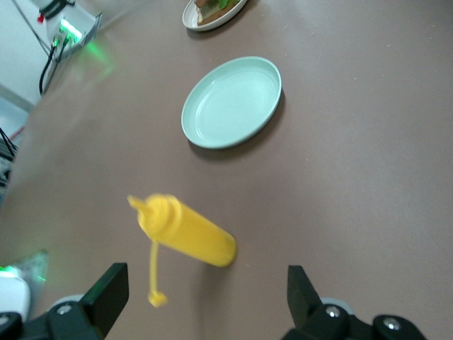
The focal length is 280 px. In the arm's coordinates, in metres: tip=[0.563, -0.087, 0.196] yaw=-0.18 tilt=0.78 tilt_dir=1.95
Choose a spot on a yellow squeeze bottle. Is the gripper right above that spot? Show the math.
Yellow squeeze bottle: at (168, 222)
Going straight down, the gripper lands at: (296, 296)
Error right in the image ≈ -0.081 m
Error up in the image ≈ 0.061 m
Image right, in the arm's axes = (cos(yaw), sin(yaw)) = (cos(-0.18), sin(-0.18)) = (0.984, -0.179)
Image up, in the arm's axes = (-sin(yaw), cos(yaw)) = (0.179, 0.984)
Move = error right × image right + error up × image up = -0.081 × (0.984, -0.179) + 0.061 × (0.179, 0.984) = (-0.069, 0.075) m
New position = tip + move = (0.563, -0.087) + (-0.069, 0.075) = (0.494, -0.012) m
Distance to move = √((-0.069)² + 0.075²) = 0.102 m
Lined up (within 0.02 m)? 0.102 ≥ 0.02, so no
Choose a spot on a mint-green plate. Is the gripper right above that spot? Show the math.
Mint-green plate: at (233, 102)
Going straight down, the gripper lands at: (296, 296)
Error right in the image ≈ -0.069 m
Error up in the image ≈ 0.330 m
Image right, in the arm's axes = (cos(yaw), sin(yaw)) = (cos(-0.18), sin(-0.18)) = (0.984, -0.179)
Image up, in the arm's axes = (-sin(yaw), cos(yaw)) = (0.179, 0.984)
Move = error right × image right + error up × image up = -0.069 × (0.984, -0.179) + 0.330 × (0.179, 0.984) = (-0.009, 0.337) m
New position = tip + move = (0.563, -0.087) + (-0.009, 0.337) = (0.554, 0.250) m
Distance to move = √((-0.009)² + 0.337²) = 0.337 m
Lined up (within 0.02 m)? 0.337 ≥ 0.02, so no
